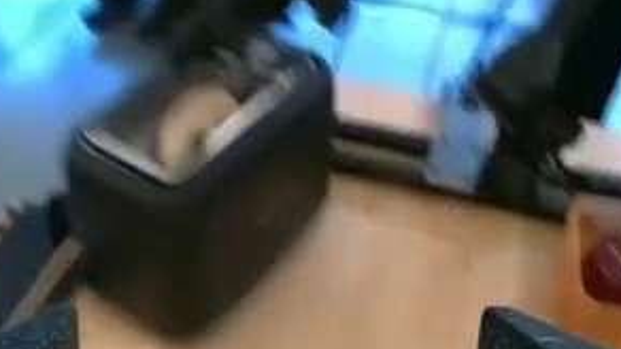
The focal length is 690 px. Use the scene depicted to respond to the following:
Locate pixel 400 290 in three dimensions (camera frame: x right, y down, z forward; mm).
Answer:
(81, 107, 648)

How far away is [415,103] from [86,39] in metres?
2.000

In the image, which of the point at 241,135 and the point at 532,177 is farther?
the point at 532,177

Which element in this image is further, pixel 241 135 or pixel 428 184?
pixel 428 184

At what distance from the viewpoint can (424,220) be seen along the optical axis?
71.6 cm

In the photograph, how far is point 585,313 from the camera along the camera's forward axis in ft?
1.933

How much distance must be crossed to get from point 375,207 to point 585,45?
0.239 metres

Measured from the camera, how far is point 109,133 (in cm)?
51.2

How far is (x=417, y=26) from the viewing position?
8.770 feet

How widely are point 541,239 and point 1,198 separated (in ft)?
5.380

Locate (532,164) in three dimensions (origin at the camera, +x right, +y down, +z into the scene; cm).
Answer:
(21.2, -0.8, 70.6)

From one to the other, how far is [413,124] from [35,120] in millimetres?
1716

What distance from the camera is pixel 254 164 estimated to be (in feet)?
1.740

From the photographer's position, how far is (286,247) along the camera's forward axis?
0.644 meters

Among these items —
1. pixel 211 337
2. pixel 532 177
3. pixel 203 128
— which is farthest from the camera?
pixel 532 177

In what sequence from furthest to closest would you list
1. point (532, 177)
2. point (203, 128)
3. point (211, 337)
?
point (532, 177)
point (211, 337)
point (203, 128)

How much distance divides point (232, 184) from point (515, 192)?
33.5 cm

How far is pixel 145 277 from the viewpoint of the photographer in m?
0.531

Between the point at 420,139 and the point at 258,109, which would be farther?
the point at 420,139

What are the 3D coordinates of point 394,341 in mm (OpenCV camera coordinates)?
(71, 145, 605)

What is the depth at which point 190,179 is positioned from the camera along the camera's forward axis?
1.587ft

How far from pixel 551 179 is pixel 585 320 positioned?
190mm

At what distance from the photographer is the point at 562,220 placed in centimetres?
73.0
